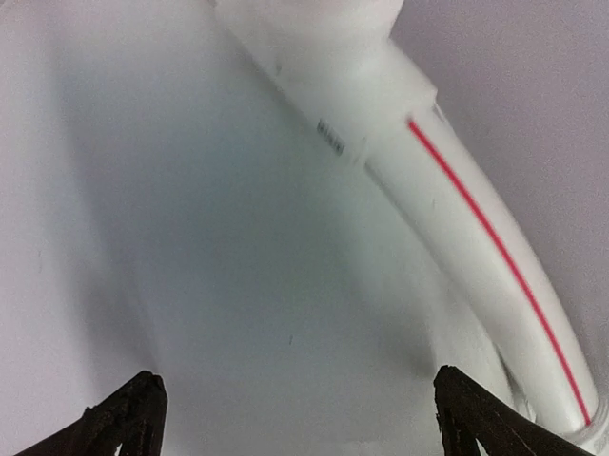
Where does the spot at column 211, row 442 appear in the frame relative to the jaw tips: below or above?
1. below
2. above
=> 1
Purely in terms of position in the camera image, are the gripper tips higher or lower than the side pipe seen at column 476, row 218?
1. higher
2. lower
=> 2
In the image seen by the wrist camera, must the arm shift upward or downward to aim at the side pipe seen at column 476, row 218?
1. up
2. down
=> 1
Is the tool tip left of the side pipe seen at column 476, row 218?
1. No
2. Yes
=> 2
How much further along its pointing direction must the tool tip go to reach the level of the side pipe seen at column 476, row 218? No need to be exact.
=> 2 centimetres.
